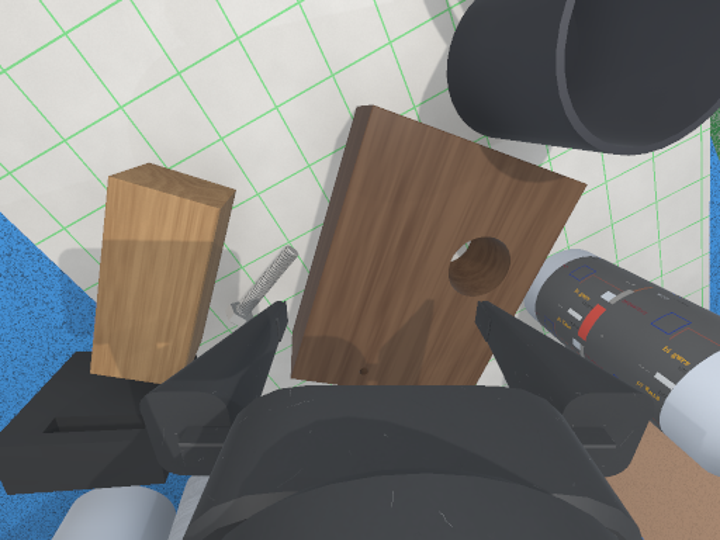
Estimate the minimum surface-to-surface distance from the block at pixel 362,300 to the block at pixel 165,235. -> About 5.5 centimeters
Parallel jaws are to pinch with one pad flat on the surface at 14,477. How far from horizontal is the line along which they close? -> About 90°
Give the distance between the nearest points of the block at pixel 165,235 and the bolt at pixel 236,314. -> About 1.1 centimeters
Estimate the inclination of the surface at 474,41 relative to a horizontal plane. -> About 90°
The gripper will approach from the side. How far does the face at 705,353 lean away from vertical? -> About 1°
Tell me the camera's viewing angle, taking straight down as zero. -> About 26°
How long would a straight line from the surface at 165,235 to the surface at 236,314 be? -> About 7.5 centimeters
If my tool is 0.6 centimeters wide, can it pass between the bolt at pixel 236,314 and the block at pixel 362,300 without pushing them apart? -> Yes
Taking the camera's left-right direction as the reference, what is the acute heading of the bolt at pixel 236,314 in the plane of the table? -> About 48°
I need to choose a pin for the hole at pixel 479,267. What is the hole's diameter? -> About 3.7 centimeters
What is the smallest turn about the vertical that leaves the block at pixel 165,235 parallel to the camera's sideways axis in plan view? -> About 70°
